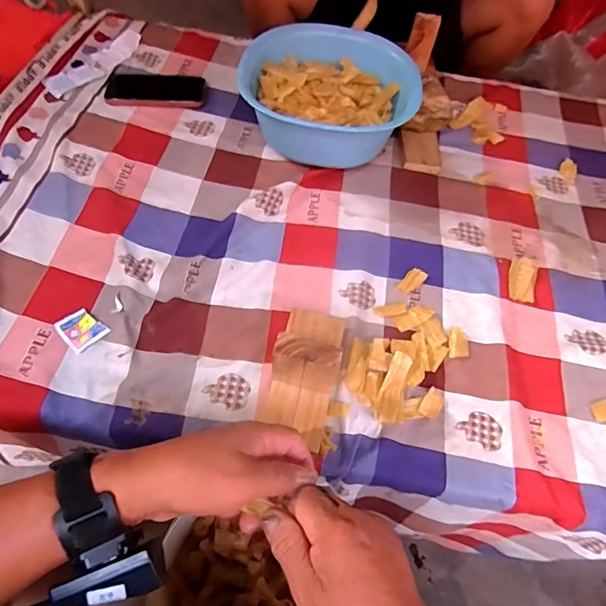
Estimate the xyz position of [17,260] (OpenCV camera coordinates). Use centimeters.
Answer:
(-36.1, -5.4, 55.4)

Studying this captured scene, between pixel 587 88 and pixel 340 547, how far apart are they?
1.17 meters

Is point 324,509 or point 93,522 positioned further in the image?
point 324,509

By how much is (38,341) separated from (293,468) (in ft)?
1.17

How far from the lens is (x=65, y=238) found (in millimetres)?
586

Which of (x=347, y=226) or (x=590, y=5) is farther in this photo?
(x=590, y=5)

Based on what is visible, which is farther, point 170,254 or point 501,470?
point 170,254

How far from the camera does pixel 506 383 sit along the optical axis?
20.39 inches

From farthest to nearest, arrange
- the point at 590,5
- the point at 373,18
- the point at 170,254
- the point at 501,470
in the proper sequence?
1. the point at 590,5
2. the point at 373,18
3. the point at 170,254
4. the point at 501,470

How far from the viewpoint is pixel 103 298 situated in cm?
54.4

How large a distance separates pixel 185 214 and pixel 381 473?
1.405ft

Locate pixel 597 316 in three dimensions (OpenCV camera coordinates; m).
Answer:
(0.384, 0.018, 0.575)

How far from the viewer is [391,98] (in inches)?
27.11

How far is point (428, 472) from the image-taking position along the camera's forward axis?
0.47 m

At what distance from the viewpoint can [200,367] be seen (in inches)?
20.04

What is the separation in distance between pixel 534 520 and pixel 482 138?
23.02 inches

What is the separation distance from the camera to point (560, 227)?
657 millimetres

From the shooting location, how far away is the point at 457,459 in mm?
481

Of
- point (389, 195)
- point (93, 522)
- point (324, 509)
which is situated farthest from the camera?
point (389, 195)

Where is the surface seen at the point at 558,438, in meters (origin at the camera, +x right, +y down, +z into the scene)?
(0.290, 0.154, 0.498)

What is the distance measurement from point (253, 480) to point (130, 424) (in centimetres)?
21.6

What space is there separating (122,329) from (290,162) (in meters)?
0.37

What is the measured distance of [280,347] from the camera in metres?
0.43
